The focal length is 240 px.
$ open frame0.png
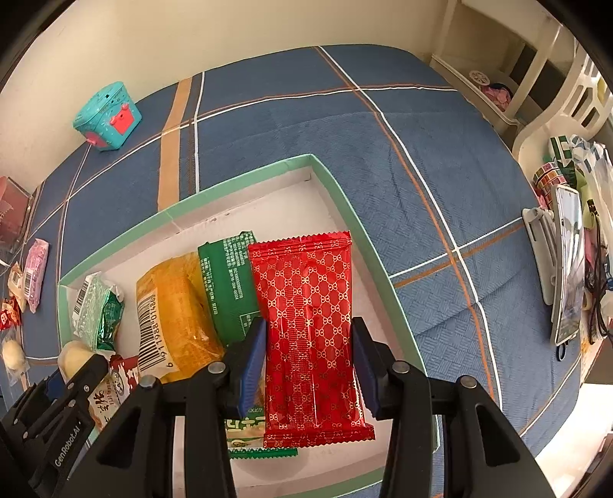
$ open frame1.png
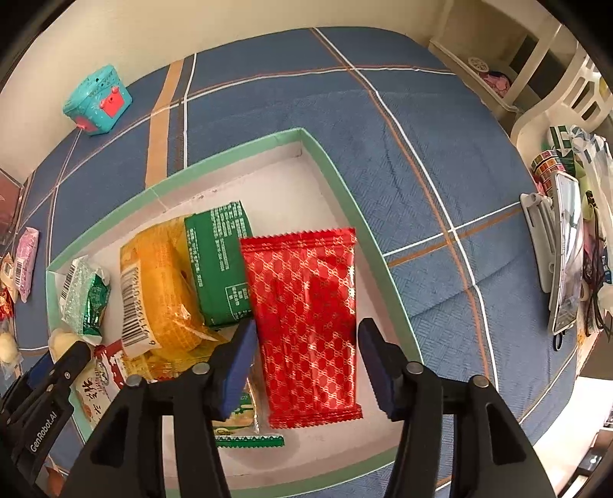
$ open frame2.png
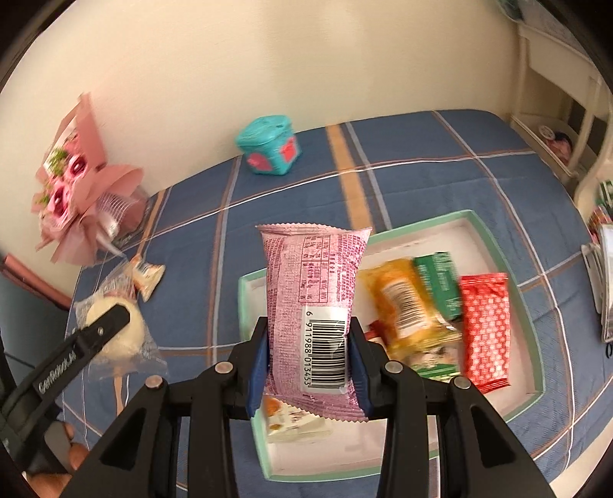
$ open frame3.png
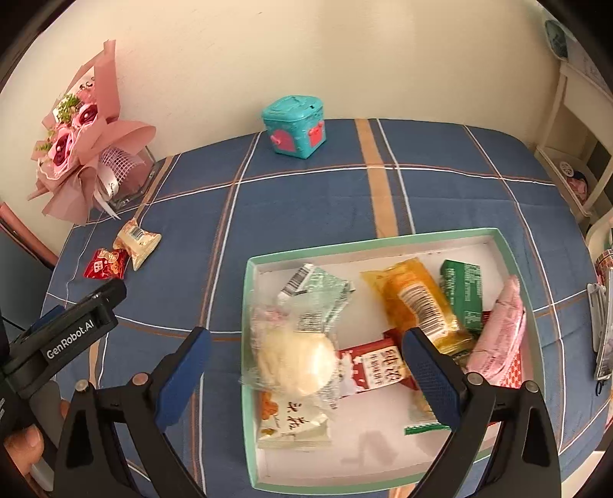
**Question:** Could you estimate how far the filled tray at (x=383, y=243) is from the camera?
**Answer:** approx. 23 cm

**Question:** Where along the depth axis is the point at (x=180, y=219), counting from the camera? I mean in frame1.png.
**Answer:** approx. 14 cm

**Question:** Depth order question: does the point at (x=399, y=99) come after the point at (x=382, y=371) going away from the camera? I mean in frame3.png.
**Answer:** yes

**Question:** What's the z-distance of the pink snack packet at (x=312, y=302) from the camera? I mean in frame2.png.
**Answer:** approx. 10 cm

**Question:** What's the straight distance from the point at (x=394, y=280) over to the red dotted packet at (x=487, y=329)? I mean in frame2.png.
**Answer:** approx. 11 cm

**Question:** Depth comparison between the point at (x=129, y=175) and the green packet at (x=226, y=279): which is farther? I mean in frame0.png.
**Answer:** the point at (x=129, y=175)

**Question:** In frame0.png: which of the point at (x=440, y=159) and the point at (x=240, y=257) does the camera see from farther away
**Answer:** the point at (x=440, y=159)

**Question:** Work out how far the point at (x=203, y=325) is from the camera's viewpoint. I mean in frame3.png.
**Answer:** approx. 24 cm

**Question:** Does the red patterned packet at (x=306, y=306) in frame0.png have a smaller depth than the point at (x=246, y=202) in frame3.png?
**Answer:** yes

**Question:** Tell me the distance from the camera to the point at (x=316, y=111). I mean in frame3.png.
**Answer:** approx. 30 cm

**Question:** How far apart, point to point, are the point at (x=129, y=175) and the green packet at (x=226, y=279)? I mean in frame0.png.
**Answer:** approx. 21 cm

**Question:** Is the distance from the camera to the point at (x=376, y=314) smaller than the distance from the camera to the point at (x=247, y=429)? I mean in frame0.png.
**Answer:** no

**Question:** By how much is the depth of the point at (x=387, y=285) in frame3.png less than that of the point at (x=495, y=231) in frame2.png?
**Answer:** 4 cm

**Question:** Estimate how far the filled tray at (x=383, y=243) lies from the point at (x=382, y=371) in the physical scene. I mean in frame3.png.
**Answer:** approx. 12 cm

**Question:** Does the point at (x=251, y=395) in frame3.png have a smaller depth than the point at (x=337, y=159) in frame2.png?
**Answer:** yes

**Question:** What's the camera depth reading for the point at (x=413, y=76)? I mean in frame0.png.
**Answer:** approx. 25 cm

